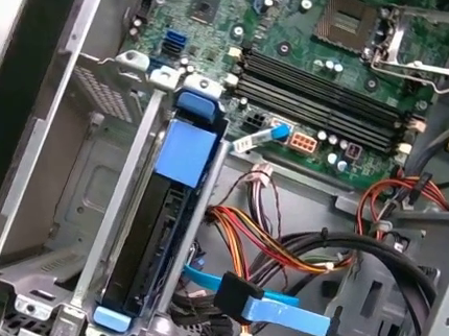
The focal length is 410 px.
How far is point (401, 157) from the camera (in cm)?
32.4
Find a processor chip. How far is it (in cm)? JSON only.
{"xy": [346, 24], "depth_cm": 32.3}
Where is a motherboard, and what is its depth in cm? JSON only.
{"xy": [288, 29], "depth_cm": 32.5}
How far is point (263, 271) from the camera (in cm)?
28.4
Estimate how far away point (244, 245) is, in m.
0.323
